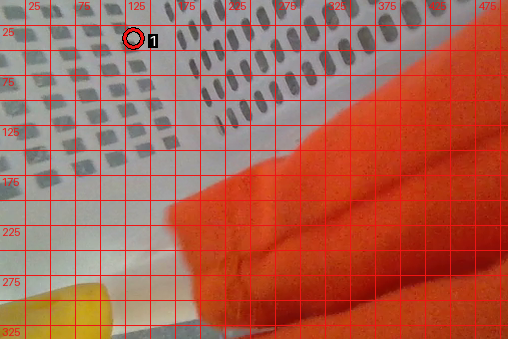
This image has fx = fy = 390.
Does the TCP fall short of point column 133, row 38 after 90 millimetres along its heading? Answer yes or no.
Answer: Yes
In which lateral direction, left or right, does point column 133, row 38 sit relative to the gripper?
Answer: Left
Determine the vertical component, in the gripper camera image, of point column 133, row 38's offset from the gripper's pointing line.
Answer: Up by 39 millimetres
